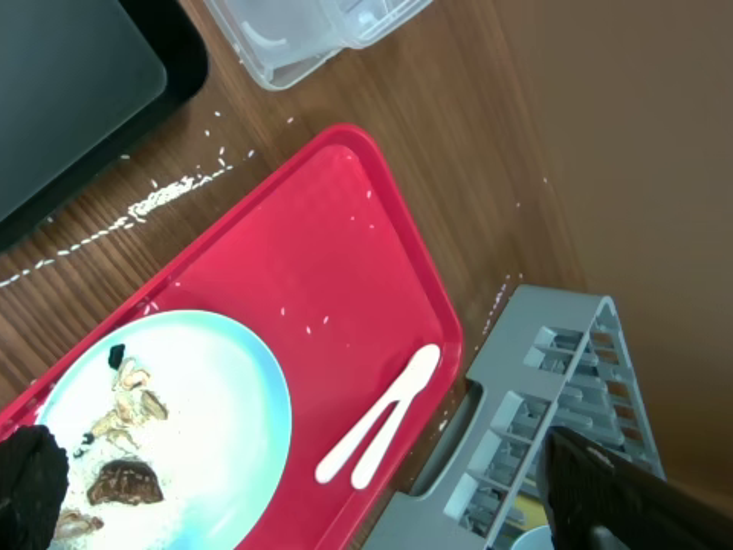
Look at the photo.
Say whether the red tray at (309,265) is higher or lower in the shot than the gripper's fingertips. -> higher
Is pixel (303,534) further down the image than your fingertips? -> yep
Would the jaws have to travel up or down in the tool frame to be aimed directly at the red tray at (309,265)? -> down
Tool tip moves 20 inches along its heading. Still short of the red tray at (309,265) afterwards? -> nope
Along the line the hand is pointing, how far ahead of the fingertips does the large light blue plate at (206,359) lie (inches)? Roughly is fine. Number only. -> 8
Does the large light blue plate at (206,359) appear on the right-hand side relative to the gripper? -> nope
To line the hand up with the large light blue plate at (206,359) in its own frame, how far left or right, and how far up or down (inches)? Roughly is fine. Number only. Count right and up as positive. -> (-3, -5)
